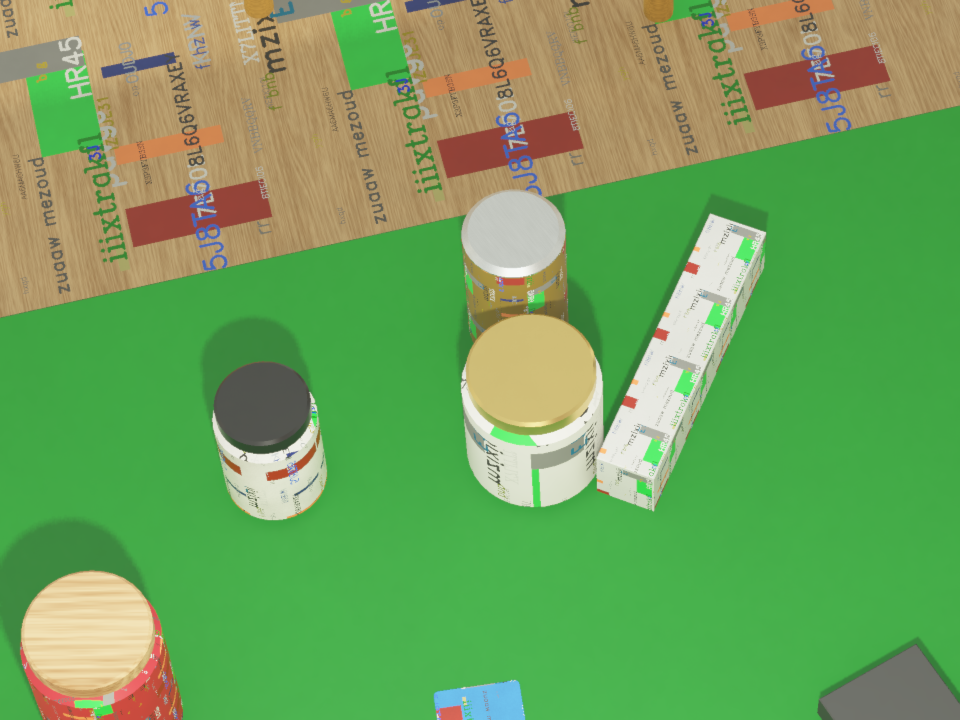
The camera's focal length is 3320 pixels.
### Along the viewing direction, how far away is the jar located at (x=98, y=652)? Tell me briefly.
1.96 m.

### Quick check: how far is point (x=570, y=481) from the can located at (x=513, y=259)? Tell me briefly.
Somewhere around 0.15 m.

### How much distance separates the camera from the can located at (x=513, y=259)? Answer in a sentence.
The can located at (x=513, y=259) sits about 2.09 m away.

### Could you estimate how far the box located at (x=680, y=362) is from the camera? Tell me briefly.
About 2.14 m from the camera.

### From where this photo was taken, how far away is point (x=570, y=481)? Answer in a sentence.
Its depth is about 2.12 m.

